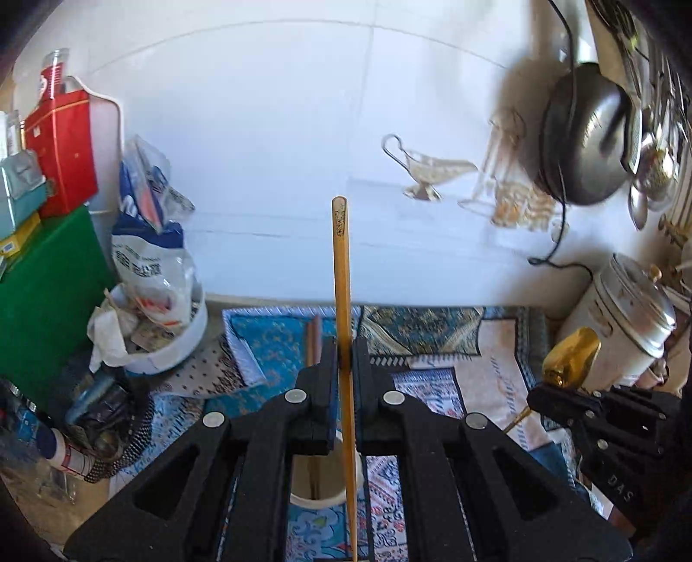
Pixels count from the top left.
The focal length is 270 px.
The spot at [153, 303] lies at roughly 0.272 m from the camera.
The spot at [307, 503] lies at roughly 0.177 m from the camera.
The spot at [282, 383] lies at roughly 0.373 m from the camera.
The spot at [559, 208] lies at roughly 0.330 m from the camera.
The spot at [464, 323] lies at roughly 0.468 m from the camera.
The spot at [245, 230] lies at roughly 0.359 m from the camera.
